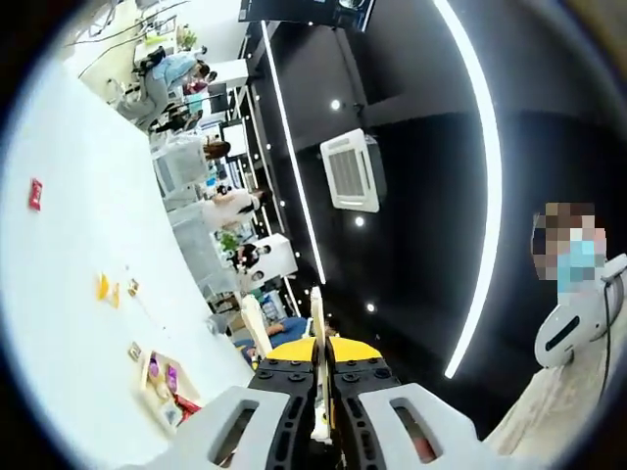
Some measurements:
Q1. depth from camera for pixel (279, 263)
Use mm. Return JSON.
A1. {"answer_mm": 5395}

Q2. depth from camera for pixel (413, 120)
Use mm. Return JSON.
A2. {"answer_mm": 1568}

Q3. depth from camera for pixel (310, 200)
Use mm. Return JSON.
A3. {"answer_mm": 3855}

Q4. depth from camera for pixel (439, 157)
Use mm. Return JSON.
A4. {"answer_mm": 1506}

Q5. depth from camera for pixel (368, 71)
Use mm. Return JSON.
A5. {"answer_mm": 1708}

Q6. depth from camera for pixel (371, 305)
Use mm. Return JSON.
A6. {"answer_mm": 3217}

